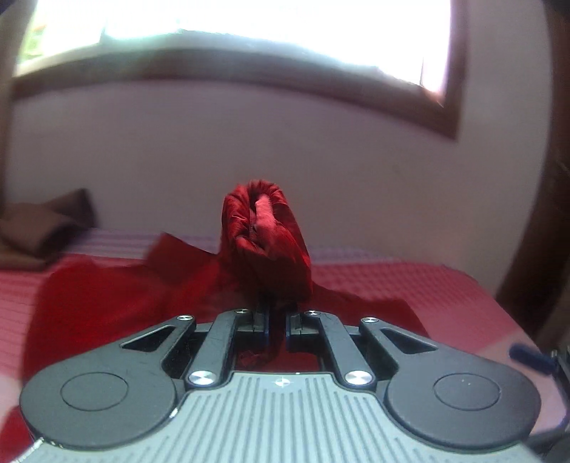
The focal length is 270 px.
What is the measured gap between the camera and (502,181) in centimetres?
53.4

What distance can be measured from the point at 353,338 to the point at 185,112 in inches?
19.59

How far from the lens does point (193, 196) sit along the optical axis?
514mm

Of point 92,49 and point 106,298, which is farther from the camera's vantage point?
point 92,49

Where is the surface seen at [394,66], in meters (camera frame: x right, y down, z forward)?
(0.237, -0.350, 0.436)

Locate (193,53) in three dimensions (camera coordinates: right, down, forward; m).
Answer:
(-0.168, -0.347, 0.402)

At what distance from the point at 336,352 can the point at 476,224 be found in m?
0.728

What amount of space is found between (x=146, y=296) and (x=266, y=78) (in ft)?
1.378

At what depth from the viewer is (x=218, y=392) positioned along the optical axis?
5.5cm

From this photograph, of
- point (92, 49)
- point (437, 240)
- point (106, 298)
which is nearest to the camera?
point (106, 298)

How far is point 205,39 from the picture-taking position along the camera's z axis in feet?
1.300

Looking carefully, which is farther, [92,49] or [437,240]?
[437,240]

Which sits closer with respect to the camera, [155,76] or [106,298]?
[106,298]

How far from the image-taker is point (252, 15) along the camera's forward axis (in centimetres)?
39.3

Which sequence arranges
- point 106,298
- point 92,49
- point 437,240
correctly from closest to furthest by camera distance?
point 106,298
point 92,49
point 437,240

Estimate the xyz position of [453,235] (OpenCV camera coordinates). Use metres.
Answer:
(0.451, 0.003, 0.593)

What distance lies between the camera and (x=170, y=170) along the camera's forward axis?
19.23 inches

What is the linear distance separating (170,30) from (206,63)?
0.132 meters

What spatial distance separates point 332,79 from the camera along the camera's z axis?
17.49 inches

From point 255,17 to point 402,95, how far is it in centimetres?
34.1

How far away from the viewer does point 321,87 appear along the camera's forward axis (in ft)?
1.478

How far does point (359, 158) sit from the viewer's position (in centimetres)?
51.0

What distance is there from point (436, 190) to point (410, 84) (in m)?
0.251
